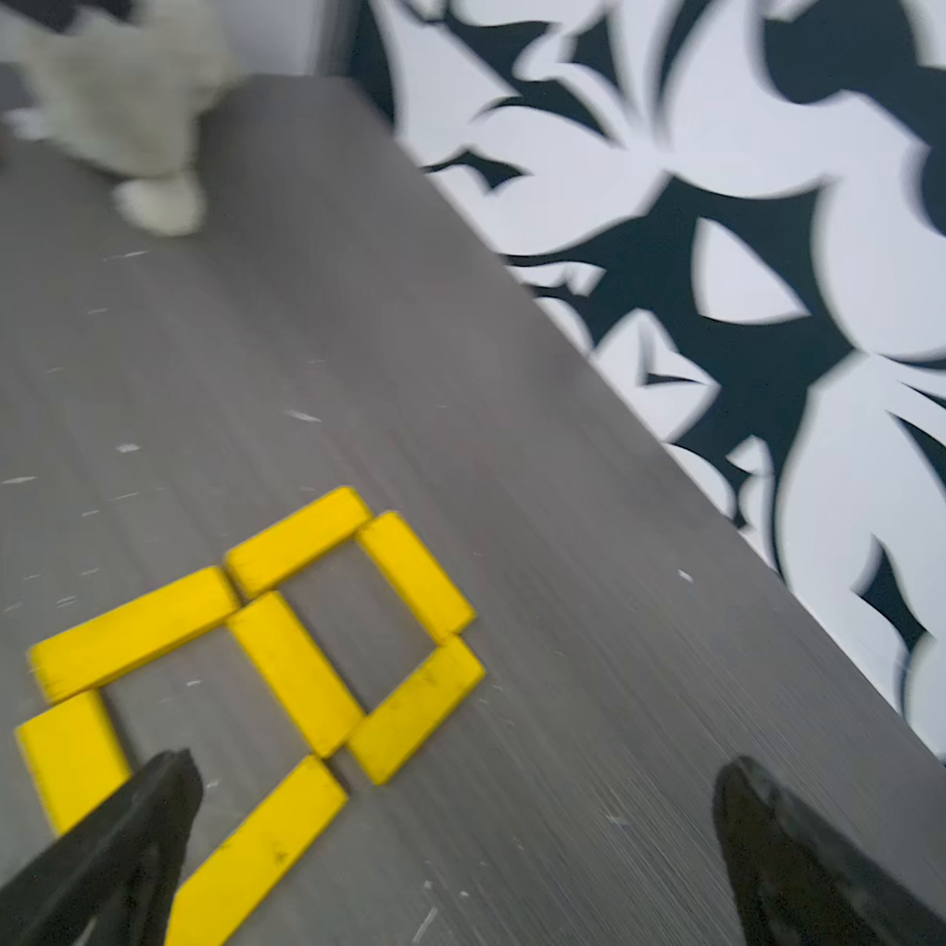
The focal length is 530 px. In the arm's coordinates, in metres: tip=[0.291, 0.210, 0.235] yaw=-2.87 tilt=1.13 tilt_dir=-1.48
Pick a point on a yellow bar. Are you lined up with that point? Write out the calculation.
Yellow bar: at (280, 829)
Spot straight below the gripper: (320, 852)
Gap right in the image ~ -0.023 m
Gap up in the image ~ 0.007 m
Image right, in the arm's axes = (cos(yaw), sin(yaw)) = (cos(-2.87), sin(-2.87)) = (-0.963, -0.268)
Image up, in the arm's axes = (-sin(yaw), cos(yaw)) = (0.268, -0.963)
Move = gap right * image right + gap up * image up = -0.023 * (-0.963, -0.268) + 0.007 * (0.268, -0.963) = (0.024, -0.001) m
New position = tip + move = (0.291, 0.210) + (0.024, -0.001) = (0.315, 0.209) m
Distance to move = sqrt(0.024**2 + (-0.001)**2) = 0.024 m
Lined up (within 0.02 m)? 0.024 >= 0.02, so no
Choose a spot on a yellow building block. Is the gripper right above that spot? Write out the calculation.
Yellow building block: at (296, 668)
Spot straight below the gripper: (320, 852)
Gap right in the image ~ -0.030 m
Gap up in the image ~ 0.078 m
Image right, in the arm's axes = (cos(yaw), sin(yaw)) = (cos(-2.87), sin(-2.87)) = (-0.963, -0.268)
Image up, in the arm's axes = (-sin(yaw), cos(yaw)) = (0.268, -0.963)
Move = gap right * image right + gap up * image up = -0.030 * (-0.963, -0.268) + 0.078 * (0.268, -0.963) = (0.050, -0.067) m
New position = tip + move = (0.291, 0.210) + (0.050, -0.067) = (0.341, 0.143) m
Distance to move = sqrt(0.050**2 + (-0.067)**2) = 0.084 m
Lined up (within 0.02 m)? 0.084 >= 0.02, so no
